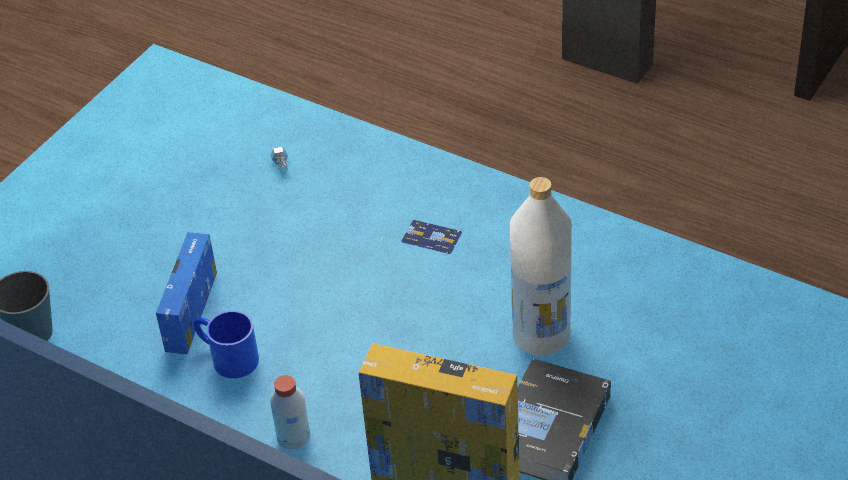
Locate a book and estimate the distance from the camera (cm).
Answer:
(557, 418), 244.5 cm

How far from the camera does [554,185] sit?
375.7cm

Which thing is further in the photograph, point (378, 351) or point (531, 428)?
point (531, 428)

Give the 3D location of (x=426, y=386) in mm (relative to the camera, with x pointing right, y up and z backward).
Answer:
(3, -186, -2174)

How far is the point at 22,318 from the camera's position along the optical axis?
257.8cm

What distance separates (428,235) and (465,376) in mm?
615

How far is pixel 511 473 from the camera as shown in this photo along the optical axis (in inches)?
89.37

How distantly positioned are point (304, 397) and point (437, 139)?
5.026 ft

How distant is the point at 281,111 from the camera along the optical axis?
3007mm

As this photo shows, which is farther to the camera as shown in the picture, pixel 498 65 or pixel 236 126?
pixel 498 65

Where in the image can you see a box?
(186, 293)

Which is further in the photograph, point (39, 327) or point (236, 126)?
point (236, 126)

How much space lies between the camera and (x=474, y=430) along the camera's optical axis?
2.20 meters

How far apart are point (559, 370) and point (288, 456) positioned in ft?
2.50

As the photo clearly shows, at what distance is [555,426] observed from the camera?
243.5 centimetres

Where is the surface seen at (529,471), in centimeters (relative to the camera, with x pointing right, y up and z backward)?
(14.9, -32.6, -241.6)

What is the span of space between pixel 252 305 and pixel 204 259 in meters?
0.10

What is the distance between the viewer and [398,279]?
2704 millimetres

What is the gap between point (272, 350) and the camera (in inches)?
102.83
